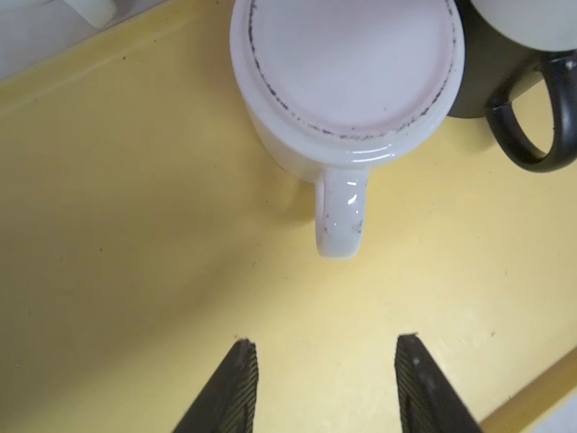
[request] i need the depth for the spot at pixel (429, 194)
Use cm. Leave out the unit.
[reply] 18.3
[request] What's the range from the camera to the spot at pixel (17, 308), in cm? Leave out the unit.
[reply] 18.6
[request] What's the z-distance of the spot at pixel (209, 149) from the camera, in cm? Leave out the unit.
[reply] 18.4
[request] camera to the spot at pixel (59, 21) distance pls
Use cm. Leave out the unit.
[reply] 18.7
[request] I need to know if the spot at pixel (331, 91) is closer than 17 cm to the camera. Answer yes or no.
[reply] Yes
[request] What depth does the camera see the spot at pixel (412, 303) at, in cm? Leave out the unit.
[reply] 18.4
